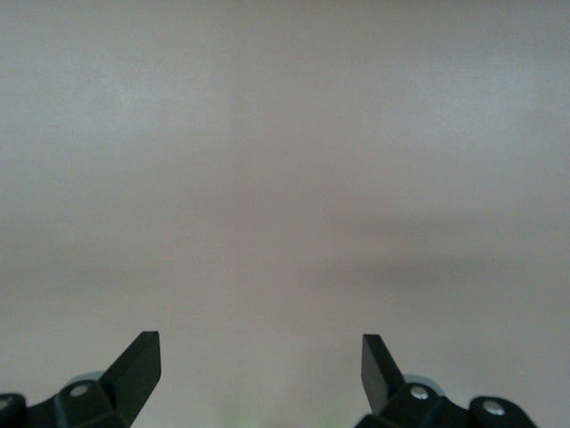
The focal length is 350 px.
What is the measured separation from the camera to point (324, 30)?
1.712ft

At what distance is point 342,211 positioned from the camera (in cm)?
57.6

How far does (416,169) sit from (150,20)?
1.553 ft

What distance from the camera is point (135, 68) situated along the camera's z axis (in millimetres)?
524

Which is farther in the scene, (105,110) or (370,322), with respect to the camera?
(370,322)

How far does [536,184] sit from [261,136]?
1.537 ft

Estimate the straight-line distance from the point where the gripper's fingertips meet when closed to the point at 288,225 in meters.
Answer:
0.42

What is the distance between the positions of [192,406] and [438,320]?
481 mm

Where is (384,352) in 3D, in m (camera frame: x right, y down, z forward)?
(0.036, 0.051, 0.129)

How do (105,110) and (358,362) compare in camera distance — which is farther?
(358,362)

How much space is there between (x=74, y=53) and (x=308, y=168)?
1.306ft

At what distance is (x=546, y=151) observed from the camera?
566mm

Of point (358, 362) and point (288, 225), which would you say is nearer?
point (288, 225)

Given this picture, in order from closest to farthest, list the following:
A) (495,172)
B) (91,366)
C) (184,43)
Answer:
1. (184,43)
2. (495,172)
3. (91,366)

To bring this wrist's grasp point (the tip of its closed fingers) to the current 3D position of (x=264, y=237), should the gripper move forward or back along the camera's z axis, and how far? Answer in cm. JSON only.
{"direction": "forward", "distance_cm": 41.7}

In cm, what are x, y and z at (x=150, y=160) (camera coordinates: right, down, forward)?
(-21.9, -8.9, 55.2)

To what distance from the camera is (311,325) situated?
0.61 m

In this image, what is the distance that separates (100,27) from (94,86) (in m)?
0.09

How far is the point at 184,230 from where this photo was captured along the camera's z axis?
575mm

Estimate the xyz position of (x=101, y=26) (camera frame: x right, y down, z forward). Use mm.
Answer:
(-279, -283, 512)

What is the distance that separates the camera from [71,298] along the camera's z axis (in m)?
0.59

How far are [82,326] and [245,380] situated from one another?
1.003 feet

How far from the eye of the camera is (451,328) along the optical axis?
2.043 feet

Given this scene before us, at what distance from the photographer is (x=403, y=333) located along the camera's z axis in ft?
2.04

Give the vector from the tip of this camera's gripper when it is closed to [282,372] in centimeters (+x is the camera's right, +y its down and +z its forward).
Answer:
(0.2, 22.9, 46.8)

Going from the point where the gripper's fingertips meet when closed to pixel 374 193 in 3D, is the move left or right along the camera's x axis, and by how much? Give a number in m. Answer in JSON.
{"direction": "right", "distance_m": 0.155}

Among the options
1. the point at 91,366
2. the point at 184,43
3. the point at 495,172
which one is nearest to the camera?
the point at 184,43
